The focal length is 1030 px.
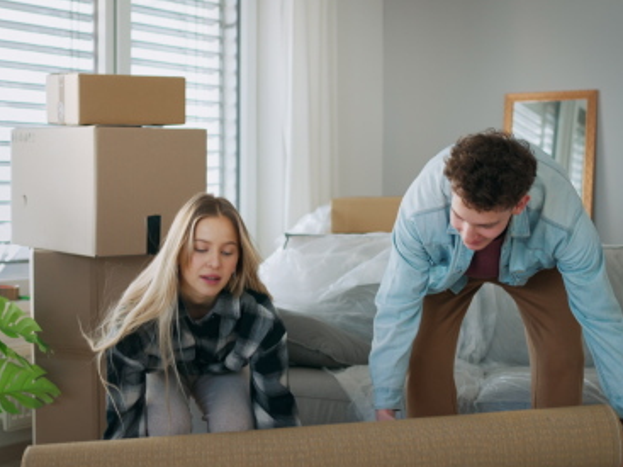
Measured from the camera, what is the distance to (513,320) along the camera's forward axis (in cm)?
308

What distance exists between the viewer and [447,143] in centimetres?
497

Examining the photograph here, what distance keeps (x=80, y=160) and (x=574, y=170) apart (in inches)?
96.1

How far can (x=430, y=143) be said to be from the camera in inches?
197

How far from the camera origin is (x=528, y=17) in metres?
4.68

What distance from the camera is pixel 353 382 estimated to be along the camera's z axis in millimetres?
2771

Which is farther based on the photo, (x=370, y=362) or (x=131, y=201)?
(x=131, y=201)

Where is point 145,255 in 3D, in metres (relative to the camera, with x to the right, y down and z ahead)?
(-0.48, 0.06, 2.98)

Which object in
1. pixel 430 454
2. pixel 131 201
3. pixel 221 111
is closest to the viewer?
pixel 430 454

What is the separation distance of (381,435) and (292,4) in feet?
9.45

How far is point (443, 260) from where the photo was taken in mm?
2193

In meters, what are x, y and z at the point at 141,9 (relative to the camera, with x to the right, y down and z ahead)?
(-0.68, -0.90, 4.11)

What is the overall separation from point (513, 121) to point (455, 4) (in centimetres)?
66

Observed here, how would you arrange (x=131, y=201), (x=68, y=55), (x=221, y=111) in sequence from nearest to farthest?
(x=131, y=201), (x=68, y=55), (x=221, y=111)

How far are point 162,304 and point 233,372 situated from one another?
0.80ft

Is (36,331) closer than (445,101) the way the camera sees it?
Yes

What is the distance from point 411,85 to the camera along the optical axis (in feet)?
16.6

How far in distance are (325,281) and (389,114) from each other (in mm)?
2065

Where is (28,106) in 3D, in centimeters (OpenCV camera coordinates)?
(-100, -45, 359)

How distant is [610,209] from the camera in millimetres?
4439

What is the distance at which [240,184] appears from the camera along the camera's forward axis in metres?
4.64

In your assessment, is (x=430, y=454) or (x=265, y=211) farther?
(x=265, y=211)

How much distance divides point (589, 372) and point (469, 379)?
13.4 inches
